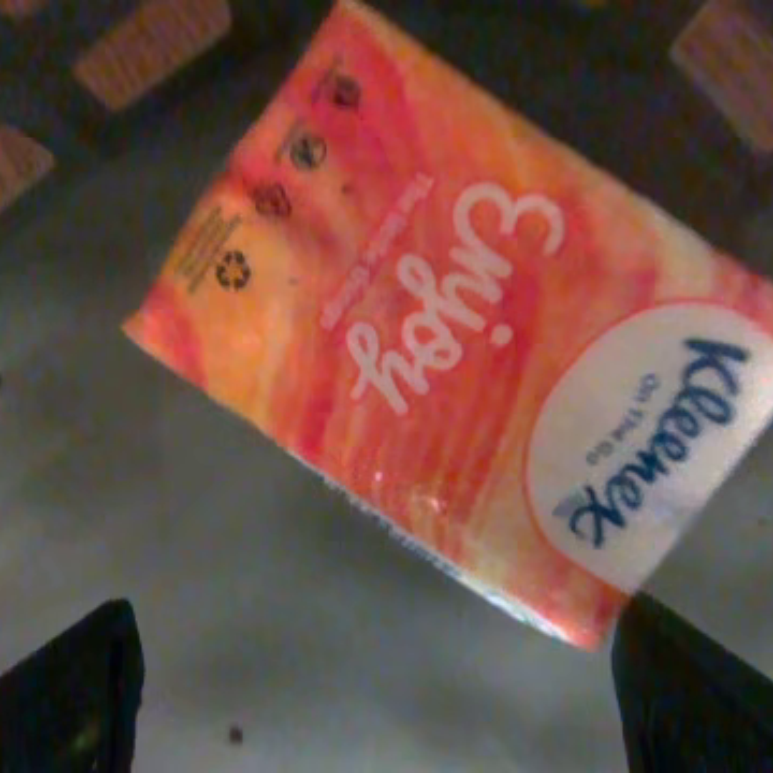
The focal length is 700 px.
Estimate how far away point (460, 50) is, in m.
0.102
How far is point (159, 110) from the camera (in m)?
0.099
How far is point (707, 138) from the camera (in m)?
0.094
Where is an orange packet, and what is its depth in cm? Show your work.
Pixel: (488, 340)
Opposite edges: (228, 167), (709, 495)
Apparent size = √((709 - 228)² + (495 - 167)²) = 582 px
Physical size ≈ 6.9 cm
Distance = focal length × physical size / apparent size = 700 × 6.9 / 582 = 8.3 cm
